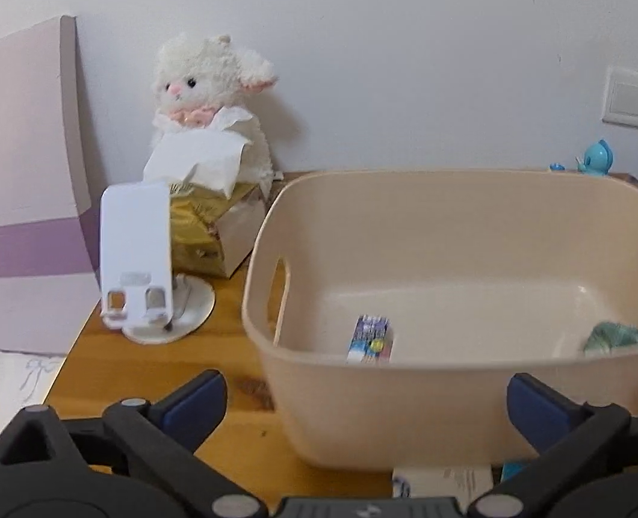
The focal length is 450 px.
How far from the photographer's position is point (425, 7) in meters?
0.514

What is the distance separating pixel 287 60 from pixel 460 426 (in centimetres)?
51.8

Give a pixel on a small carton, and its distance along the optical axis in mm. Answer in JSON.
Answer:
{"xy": [368, 339], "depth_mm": 325}

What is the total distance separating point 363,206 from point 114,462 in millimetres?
299

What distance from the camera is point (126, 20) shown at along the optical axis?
533mm

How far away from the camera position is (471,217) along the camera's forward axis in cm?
36.0

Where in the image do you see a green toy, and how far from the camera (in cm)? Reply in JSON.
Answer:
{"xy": [611, 337], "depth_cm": 26.7}

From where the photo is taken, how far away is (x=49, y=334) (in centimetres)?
69.5

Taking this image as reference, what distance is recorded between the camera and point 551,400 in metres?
0.105

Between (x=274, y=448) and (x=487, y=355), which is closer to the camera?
(x=274, y=448)

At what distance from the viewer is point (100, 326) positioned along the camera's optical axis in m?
0.401

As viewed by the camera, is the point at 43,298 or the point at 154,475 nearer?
the point at 154,475

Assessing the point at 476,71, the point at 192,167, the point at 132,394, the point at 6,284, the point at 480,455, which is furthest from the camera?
the point at 6,284

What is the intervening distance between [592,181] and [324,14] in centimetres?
39.6

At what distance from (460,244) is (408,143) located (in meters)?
0.295

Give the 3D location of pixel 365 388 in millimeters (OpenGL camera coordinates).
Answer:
(20, -57, -192)

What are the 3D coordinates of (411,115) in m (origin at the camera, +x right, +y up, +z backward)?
(0.127, 0.202, -0.600)

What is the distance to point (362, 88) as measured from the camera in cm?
58.4

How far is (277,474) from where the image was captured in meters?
0.266
